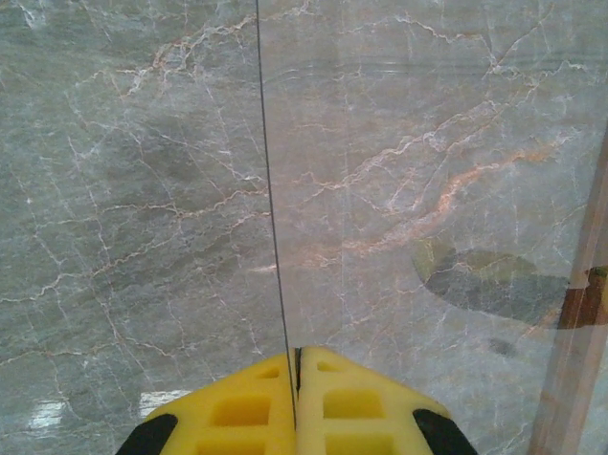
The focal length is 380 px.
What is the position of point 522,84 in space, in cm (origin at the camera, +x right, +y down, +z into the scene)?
(10.8, -7.1, 18.7)

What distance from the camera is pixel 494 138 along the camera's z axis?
7.35 inches

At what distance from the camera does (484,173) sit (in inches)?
7.43

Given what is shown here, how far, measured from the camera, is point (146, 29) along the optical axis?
0.413ft

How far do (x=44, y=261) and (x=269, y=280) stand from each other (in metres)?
0.082

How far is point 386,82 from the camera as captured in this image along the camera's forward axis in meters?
0.161

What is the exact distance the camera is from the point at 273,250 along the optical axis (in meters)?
0.157

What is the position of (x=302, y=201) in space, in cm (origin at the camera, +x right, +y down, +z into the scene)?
(-0.1, -1.1, 15.7)

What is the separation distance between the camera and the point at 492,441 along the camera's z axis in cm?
22.9

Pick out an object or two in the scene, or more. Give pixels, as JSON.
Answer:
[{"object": "clear sheet", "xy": [275, 190]}]

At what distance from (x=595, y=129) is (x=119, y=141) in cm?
24.2

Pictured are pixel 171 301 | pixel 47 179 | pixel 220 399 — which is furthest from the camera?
pixel 171 301

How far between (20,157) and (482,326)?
224 mm

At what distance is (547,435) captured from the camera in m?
0.247

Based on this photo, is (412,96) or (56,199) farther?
(412,96)

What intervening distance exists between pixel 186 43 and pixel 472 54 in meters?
0.127

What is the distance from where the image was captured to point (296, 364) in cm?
8.1

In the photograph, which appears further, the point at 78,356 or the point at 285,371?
the point at 78,356
